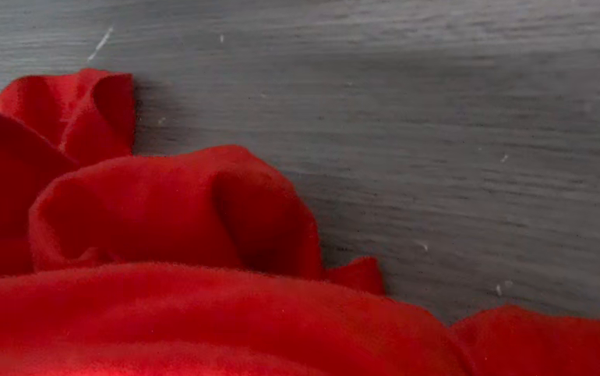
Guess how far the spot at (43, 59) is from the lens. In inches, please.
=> about 11.8 inches
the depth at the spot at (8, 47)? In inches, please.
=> about 13.0 inches
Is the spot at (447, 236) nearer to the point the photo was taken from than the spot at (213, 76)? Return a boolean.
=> true
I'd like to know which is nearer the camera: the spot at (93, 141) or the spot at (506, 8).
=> the spot at (506, 8)
